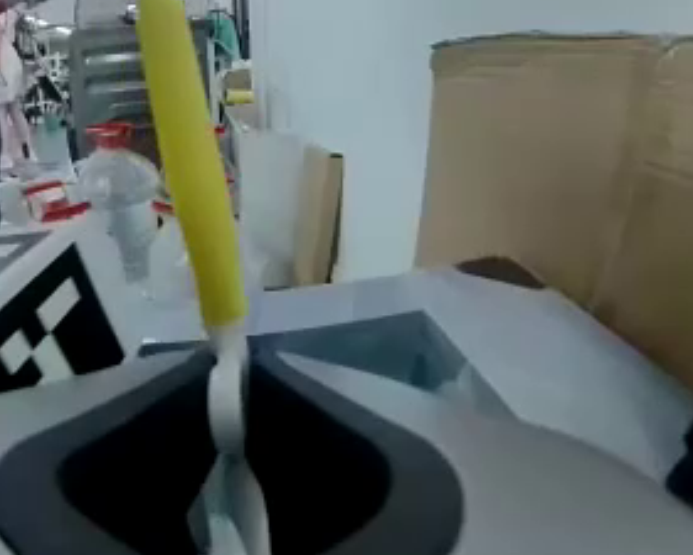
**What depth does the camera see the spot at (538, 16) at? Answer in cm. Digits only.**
31.2

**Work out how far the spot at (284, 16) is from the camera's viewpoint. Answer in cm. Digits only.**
113.2

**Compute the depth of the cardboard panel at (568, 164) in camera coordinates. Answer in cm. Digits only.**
30.9

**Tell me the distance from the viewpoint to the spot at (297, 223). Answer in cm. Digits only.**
107.3

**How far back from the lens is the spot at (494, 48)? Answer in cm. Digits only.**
35.0

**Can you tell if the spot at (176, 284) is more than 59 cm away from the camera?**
yes

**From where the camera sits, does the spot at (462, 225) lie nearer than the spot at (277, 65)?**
yes

